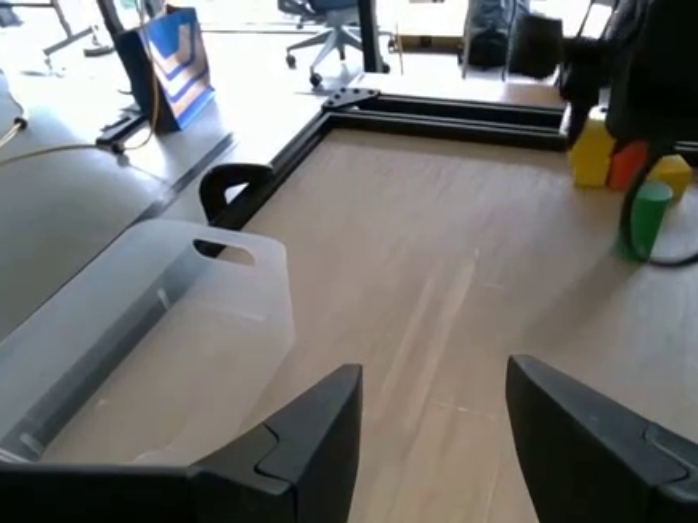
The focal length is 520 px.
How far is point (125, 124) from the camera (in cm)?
268.2
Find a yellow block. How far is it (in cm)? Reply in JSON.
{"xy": [676, 170], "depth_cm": 47.2}
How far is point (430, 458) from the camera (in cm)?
32.9
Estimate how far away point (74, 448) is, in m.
0.355
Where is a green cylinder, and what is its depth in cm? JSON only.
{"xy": [653, 194], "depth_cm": 40.5}
